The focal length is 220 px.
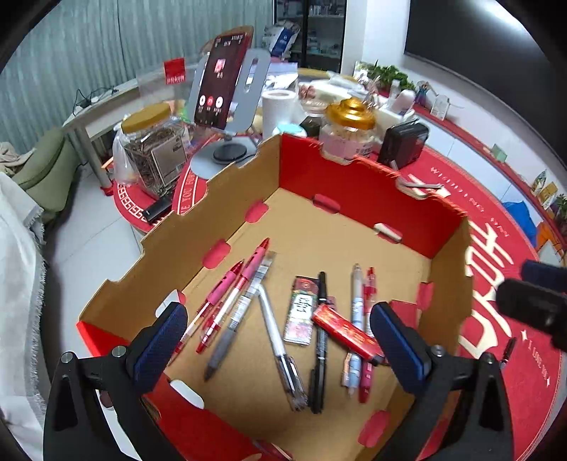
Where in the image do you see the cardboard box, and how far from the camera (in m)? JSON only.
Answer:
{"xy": [226, 184], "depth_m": 0.207}

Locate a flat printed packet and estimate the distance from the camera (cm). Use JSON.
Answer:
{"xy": [301, 310], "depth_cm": 19.2}

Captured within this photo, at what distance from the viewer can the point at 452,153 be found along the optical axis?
3.687 ft

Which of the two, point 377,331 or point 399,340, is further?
point 377,331

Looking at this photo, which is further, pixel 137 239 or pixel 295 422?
pixel 137 239

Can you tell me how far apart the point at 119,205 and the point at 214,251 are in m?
0.37

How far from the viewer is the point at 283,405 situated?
0.15 metres

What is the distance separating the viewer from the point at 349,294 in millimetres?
213

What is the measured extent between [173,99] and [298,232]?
0.40 m

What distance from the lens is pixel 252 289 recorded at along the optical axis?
0.21 metres

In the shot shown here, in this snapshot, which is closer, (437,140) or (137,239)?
(137,239)

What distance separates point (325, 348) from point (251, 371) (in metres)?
0.07

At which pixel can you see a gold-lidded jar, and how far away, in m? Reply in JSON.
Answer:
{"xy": [349, 133], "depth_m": 0.309}

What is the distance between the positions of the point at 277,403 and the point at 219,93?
0.38 m

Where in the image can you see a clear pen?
(279,340)

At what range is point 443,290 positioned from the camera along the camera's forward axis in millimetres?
169

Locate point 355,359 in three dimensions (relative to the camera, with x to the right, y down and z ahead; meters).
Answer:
(0.069, 0.104, 0.163)

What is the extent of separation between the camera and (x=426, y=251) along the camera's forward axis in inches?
9.24

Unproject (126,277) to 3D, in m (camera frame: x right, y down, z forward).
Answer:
(-0.119, 0.028, 0.140)

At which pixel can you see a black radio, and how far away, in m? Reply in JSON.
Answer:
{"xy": [402, 143], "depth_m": 0.298}

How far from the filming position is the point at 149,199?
42.2 centimetres

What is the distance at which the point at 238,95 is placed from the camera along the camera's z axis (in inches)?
9.85

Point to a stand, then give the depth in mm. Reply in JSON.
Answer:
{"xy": [241, 107], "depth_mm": 256}
